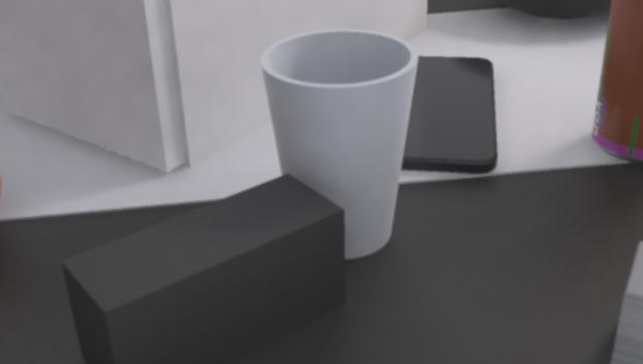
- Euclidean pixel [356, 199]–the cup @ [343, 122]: 42mm
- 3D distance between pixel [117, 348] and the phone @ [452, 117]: 275mm
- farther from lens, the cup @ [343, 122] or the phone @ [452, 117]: the phone
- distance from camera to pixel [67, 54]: 477mm
